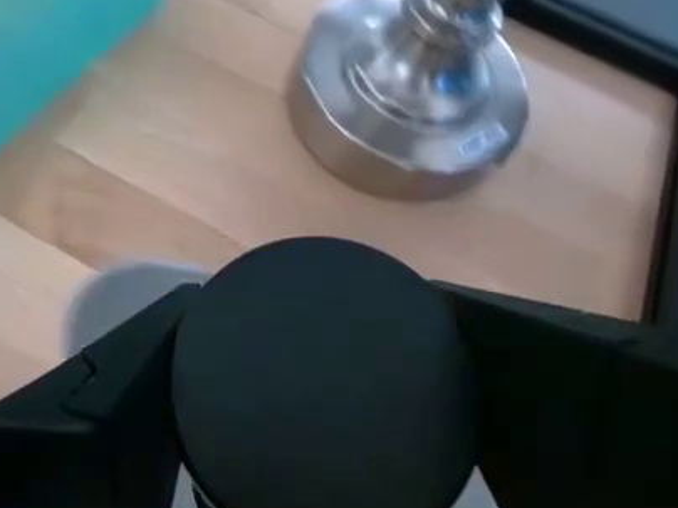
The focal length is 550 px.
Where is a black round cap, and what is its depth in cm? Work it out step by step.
Pixel: (323, 379)
Opposite edges: (173, 378), (472, 378)
Apparent size = 472 - 173 = 299 px
True size: about 4.3 cm
Depth = focal length * true size / apparent size = 550 * 4.3 / 299 = 7.9 cm
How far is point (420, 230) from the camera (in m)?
0.288
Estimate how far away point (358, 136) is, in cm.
27.1
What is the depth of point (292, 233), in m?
0.278
